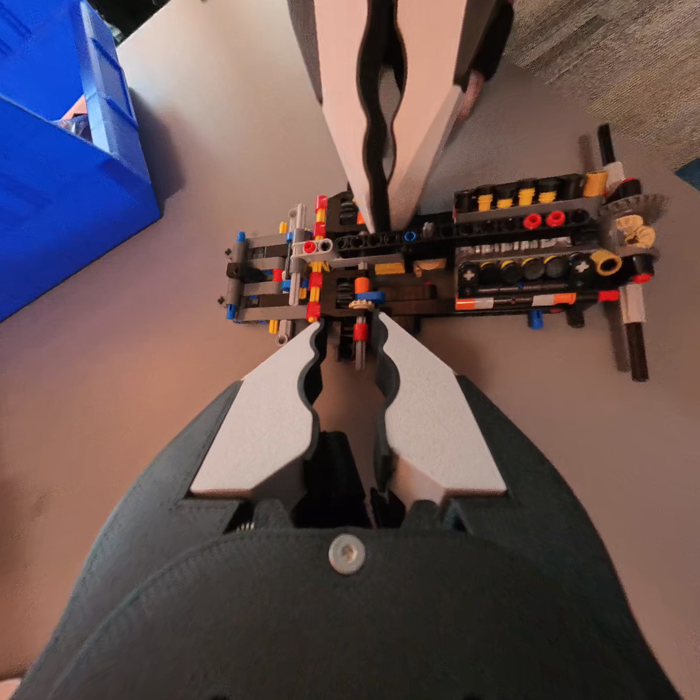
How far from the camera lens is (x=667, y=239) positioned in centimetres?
13.4

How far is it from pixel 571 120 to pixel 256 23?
0.273m

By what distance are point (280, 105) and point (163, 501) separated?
0.271m

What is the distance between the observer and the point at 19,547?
0.630 ft

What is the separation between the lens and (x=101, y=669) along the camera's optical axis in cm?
3.8

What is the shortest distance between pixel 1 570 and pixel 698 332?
0.409 metres

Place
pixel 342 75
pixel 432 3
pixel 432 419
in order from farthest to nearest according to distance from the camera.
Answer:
pixel 342 75 → pixel 432 3 → pixel 432 419

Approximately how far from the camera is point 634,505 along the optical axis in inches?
4.55

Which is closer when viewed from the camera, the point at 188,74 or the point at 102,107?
the point at 102,107

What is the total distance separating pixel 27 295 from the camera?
9.40 inches

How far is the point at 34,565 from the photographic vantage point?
186 mm

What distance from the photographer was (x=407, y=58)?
0.110 meters

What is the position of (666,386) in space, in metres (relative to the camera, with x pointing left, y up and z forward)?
(-0.131, -0.015, 0.121)

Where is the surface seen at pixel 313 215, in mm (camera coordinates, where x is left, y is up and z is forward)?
(24, 88, 192)

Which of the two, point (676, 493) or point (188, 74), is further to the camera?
point (188, 74)

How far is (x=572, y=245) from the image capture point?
119mm

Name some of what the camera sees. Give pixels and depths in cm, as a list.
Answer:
- red bush (360, 333): 13.8 cm
- blue bin (57, 189): 17.9 cm
- long lego technic model (473, 261): 12.6 cm
- orange bush (360, 217): 15.1 cm

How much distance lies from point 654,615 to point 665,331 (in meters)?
0.109
